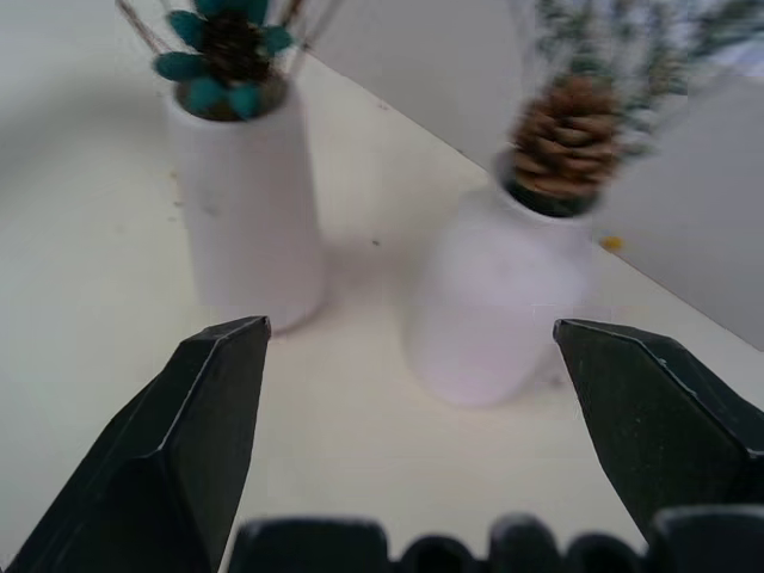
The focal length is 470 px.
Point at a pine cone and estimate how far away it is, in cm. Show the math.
Pixel: (566, 134)
Edge pixels: (565, 79), (565, 197)
Apparent size = 197 - 79 = 118 px
Actual size ≈ 4.2 cm
Depth = focal length × actual size / apparent size = 470 × 4.2 / 118 = 16.7 cm
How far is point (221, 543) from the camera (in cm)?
7.1
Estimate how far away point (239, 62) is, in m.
0.179
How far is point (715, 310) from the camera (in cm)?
36.3
